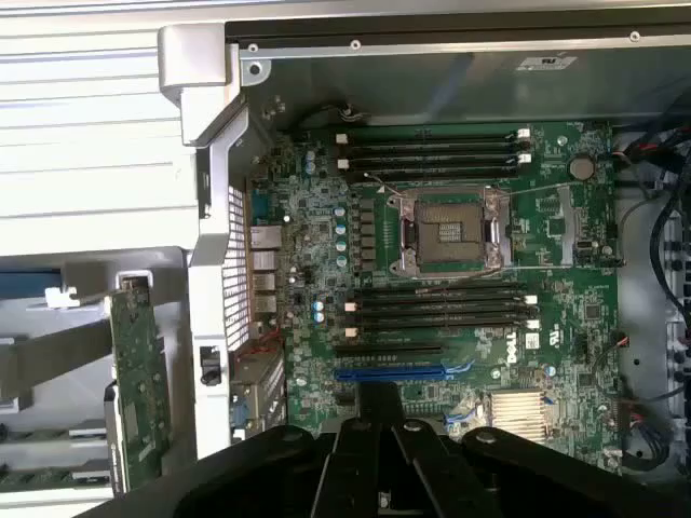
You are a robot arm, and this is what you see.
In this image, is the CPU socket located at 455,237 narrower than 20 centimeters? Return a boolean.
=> true
